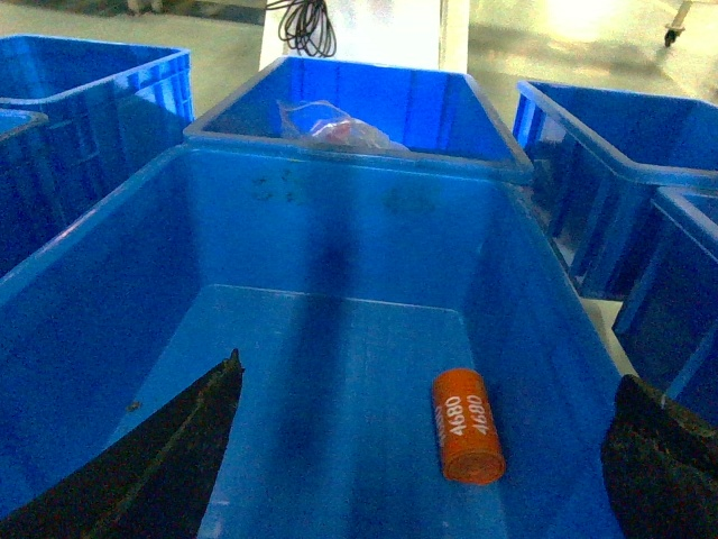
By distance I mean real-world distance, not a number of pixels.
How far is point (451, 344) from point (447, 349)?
0.036ft

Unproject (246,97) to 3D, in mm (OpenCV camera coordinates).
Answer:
(-156, -237, 589)

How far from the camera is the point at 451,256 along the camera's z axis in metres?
0.469

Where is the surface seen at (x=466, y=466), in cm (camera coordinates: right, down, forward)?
(7.1, 13.3, 32.1)

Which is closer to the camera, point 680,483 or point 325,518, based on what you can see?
point 680,483

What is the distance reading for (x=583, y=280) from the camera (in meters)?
0.555

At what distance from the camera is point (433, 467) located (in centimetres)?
34.8

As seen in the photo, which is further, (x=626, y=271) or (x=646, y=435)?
(x=626, y=271)

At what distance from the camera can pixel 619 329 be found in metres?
0.504

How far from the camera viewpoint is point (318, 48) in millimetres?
1011

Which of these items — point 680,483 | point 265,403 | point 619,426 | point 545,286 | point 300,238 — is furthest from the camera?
point 300,238

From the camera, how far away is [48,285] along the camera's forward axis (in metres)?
0.260

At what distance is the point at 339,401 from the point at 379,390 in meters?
0.038

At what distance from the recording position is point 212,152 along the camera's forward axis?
1.386ft

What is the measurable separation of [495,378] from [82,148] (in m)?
0.537

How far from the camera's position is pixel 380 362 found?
1.429ft

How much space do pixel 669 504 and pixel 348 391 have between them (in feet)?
1.118
